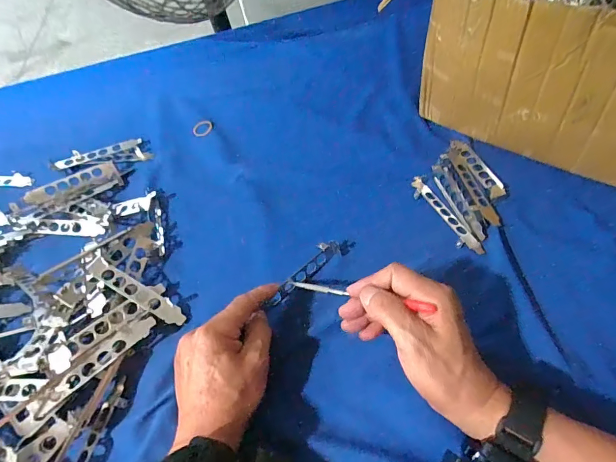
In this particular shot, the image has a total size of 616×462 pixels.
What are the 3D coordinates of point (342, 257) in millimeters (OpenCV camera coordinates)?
(40, 30, 429)

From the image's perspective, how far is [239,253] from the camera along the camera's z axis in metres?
0.47

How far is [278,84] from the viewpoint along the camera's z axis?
673mm

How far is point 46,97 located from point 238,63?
0.34 m

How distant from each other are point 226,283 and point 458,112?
14.06 inches

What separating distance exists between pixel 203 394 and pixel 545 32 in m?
0.44

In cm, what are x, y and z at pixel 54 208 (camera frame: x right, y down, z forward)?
(-32.8, -3.0, 54.3)

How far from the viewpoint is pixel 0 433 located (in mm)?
365

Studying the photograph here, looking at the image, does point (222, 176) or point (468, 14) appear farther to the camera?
point (222, 176)

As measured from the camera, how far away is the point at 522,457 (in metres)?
0.24

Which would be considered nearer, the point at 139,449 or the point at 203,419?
the point at 203,419

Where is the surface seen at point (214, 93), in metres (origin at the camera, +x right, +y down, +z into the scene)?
(-0.156, -0.234, 0.678)

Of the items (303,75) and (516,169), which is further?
(303,75)

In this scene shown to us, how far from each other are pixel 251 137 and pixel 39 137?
1.206 ft

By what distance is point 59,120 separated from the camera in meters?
0.69

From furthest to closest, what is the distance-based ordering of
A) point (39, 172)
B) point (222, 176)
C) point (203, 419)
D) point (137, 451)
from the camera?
point (39, 172)
point (222, 176)
point (137, 451)
point (203, 419)

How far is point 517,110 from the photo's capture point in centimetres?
41.8

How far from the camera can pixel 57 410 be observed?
371mm

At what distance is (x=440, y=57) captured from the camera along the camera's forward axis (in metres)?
0.45

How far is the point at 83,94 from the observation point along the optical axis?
2.356ft

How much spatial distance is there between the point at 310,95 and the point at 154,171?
268 mm

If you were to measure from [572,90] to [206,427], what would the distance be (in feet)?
1.49

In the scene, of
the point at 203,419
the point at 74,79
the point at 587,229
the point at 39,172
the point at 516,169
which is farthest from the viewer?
the point at 74,79
